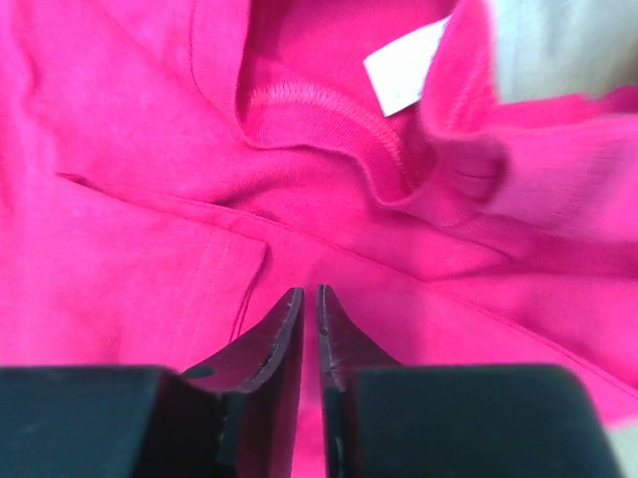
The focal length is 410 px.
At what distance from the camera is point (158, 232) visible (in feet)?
0.49

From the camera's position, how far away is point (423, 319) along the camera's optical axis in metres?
0.15

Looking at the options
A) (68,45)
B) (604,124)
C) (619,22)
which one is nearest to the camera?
(604,124)

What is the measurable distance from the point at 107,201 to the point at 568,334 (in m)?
0.17

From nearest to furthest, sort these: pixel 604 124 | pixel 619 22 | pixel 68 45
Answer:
pixel 604 124, pixel 619 22, pixel 68 45

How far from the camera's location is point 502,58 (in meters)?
0.15

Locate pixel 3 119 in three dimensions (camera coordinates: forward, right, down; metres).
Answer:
(0.174, -0.134, -0.051)

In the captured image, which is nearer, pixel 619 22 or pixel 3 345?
pixel 619 22

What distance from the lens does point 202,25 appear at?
141 millimetres

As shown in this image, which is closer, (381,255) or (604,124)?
(604,124)

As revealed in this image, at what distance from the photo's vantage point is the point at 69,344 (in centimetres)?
15.4

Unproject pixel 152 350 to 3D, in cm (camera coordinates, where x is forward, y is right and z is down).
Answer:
(16.4, -6.7, 4.5)

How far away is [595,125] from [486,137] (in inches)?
0.82

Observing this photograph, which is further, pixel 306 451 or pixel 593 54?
pixel 306 451

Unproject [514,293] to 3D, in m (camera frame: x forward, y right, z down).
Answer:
(0.149, 0.072, 0.020)

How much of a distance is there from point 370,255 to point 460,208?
4.0 cm

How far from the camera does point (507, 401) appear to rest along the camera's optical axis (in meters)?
0.03

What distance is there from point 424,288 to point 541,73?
90 mm

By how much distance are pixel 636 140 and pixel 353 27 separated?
10.5cm

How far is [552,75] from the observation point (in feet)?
0.48

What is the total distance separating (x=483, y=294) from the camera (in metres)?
0.15

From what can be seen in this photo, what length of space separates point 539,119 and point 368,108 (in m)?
0.06

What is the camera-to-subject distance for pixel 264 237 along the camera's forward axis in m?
0.16
